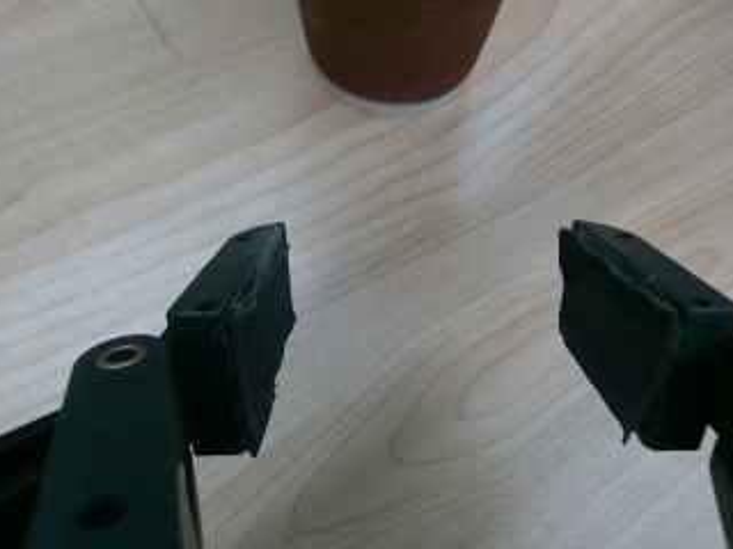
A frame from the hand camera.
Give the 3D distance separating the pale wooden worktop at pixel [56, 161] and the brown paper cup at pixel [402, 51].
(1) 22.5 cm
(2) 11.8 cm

2

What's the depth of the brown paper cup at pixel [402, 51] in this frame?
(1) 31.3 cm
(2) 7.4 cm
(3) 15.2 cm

3

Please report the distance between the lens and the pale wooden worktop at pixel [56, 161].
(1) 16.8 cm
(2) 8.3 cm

1

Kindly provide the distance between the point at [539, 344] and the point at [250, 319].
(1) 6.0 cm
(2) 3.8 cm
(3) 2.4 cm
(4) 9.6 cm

4

